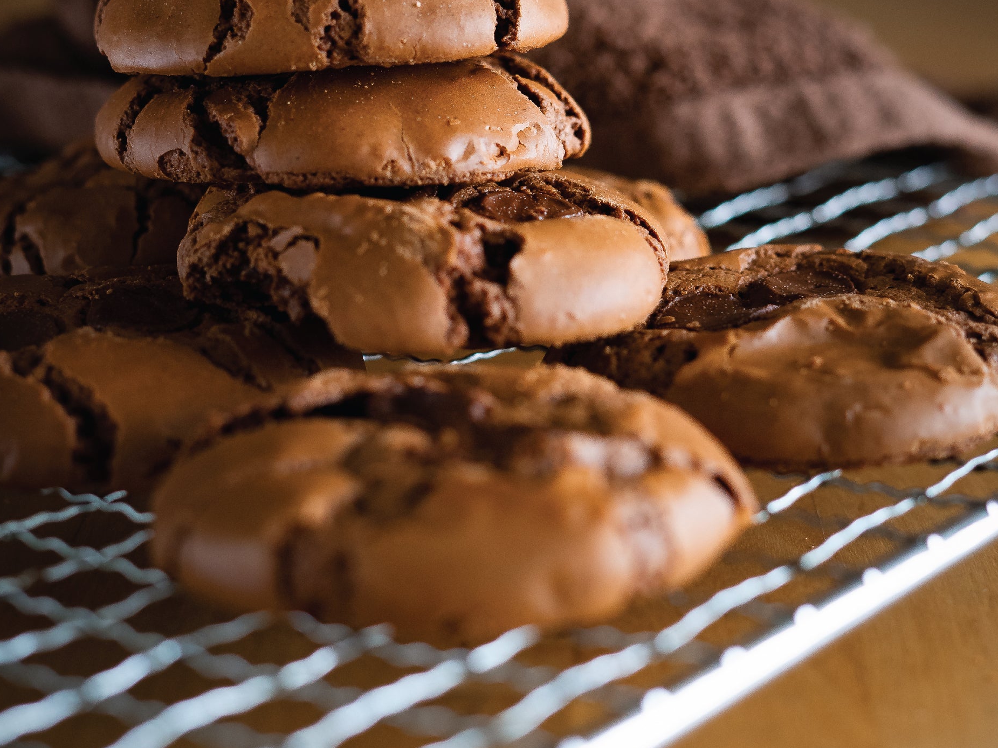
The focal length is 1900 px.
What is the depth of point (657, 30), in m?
0.453
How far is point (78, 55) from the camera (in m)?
0.489
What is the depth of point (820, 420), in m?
0.285
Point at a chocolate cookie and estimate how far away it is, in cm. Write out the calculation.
Pixel: (449, 505)
Endpoints: (157, 513), (749, 491)
Size in the image = √((749 - 157)² + (513 - 491)²) = 592 px
True size ≈ 7.7 cm
Depth = focal length × true size / size in the image = 1900 × 7.7 / 592 = 24.7 cm
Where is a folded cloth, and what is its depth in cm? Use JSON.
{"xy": [731, 62], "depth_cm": 45.3}
